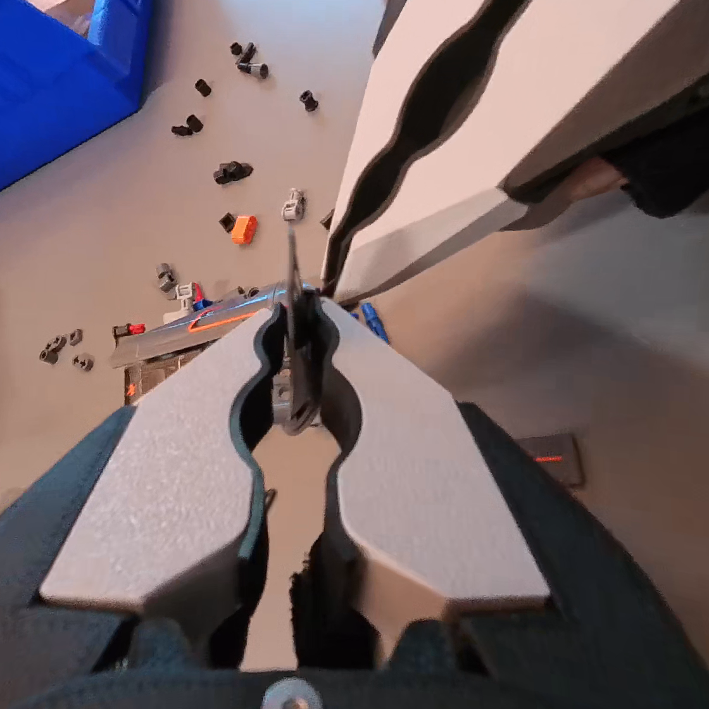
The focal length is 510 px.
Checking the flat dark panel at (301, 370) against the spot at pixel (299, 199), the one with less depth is the flat dark panel at (301, 370).
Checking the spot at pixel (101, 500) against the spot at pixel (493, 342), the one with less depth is the spot at pixel (101, 500).
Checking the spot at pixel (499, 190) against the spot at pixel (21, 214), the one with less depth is the spot at pixel (499, 190).
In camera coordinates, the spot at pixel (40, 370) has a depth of 29.6 cm.
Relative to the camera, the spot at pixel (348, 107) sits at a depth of 26.4 cm.
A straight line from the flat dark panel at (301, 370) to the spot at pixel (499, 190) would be 6.6 cm long.
